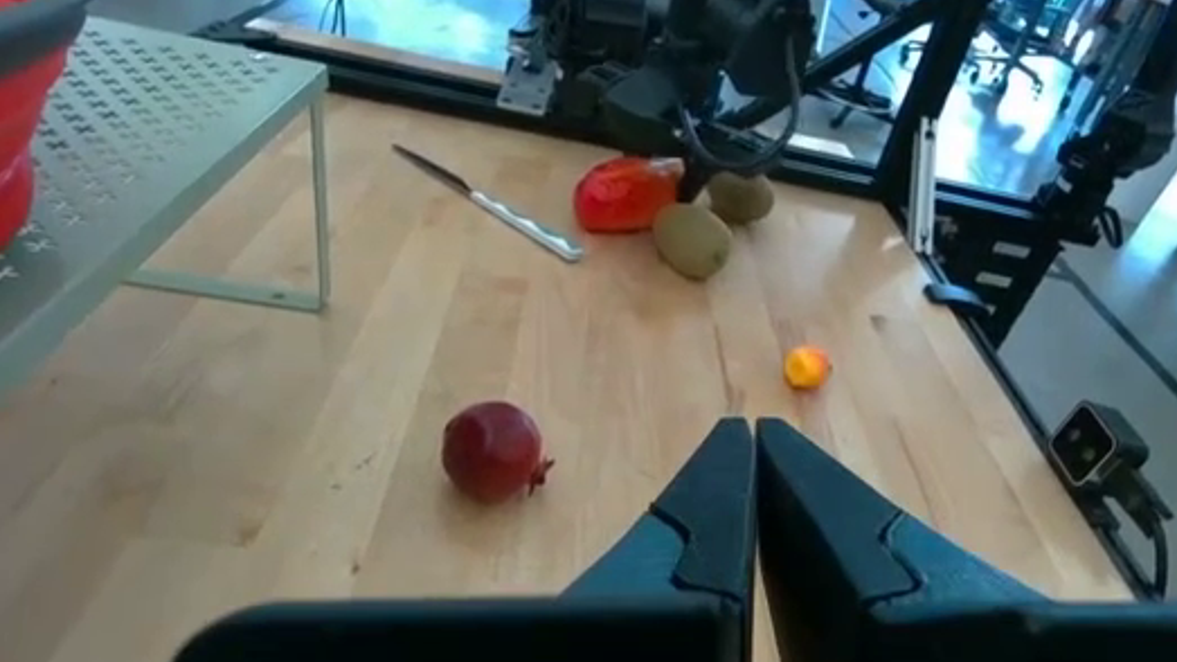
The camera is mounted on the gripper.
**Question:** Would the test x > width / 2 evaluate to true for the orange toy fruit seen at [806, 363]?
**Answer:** yes

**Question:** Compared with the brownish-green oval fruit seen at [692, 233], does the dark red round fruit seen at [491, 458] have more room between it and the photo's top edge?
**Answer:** yes

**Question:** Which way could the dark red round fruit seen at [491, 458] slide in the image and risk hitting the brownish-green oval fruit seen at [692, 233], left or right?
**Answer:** right

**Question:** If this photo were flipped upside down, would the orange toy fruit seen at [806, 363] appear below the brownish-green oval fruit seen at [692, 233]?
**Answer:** no

